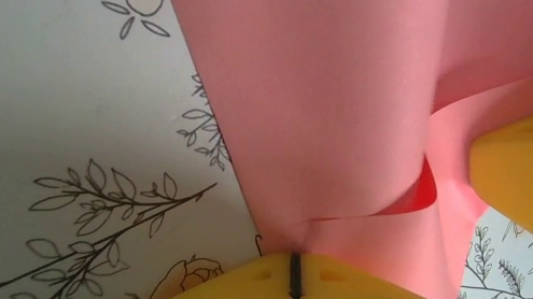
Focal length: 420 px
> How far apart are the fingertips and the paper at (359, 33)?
About 5.4 cm.
